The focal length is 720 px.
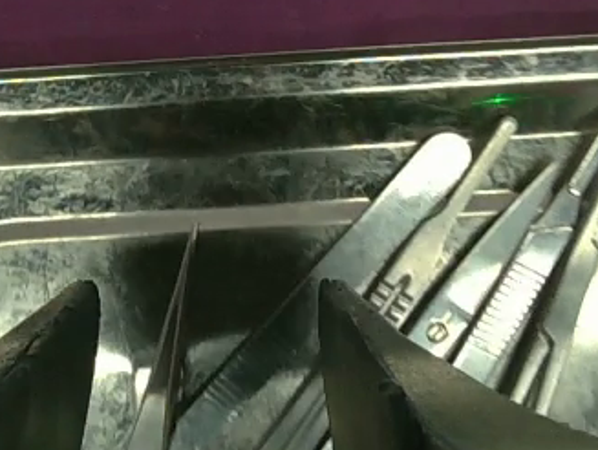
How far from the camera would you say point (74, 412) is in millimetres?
120

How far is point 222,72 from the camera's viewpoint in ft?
0.499

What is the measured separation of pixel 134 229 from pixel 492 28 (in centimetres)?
9.1

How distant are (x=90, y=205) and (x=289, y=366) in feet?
0.193

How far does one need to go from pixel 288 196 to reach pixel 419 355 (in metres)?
0.065

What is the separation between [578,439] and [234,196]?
0.100 metres

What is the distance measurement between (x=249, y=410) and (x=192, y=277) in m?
0.035

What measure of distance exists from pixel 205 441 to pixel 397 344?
8.1 cm

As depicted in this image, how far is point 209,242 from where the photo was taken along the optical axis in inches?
6.36

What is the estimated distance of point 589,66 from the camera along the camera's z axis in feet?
0.514

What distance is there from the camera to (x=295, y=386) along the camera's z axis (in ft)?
0.556

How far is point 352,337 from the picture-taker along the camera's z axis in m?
0.112

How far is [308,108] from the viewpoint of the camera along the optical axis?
0.512 feet

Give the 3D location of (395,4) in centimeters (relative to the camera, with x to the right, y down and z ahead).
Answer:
(2.1, -4.8, 15.3)

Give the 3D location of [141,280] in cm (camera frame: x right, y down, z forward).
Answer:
(-3.6, 1.3, 16.2)

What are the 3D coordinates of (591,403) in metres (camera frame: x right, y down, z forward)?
(0.069, 0.042, 0.176)

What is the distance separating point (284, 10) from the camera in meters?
0.151

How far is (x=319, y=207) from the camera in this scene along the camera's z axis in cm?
16.1
